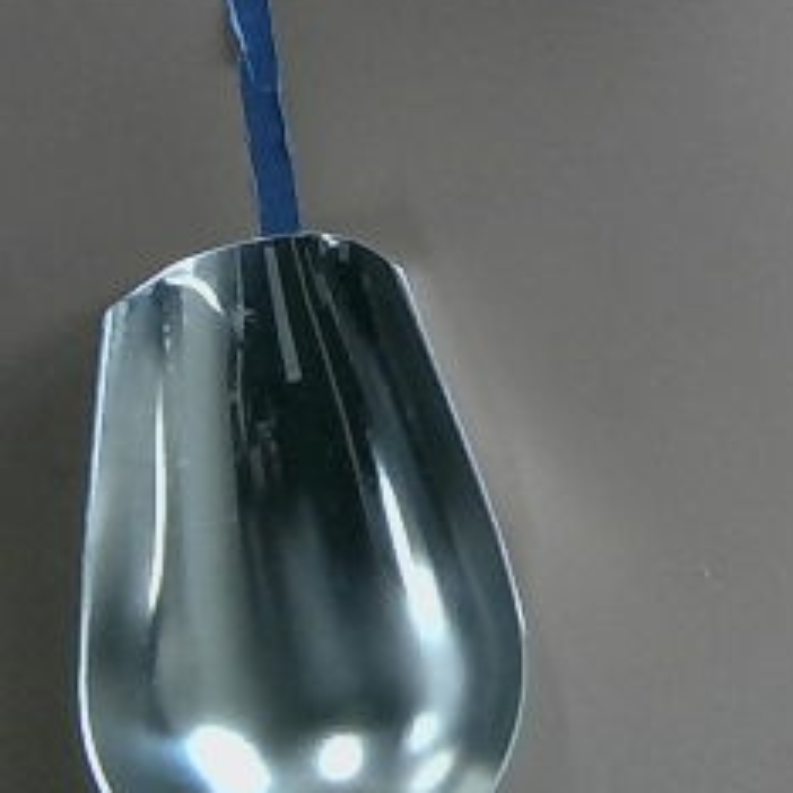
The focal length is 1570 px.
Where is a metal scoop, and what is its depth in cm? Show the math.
Pixel: (299, 662)
Endpoints: (83, 635), (520, 635)
Size in the image = 520 - 83 = 437 px
Actual size ≈ 9.6 cm
Distance = focal length * actual size / size in the image = 1570 * 9.6 / 437 = 34.5 cm
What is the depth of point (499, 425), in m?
0.378
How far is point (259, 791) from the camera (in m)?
0.344
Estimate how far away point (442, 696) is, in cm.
34.4
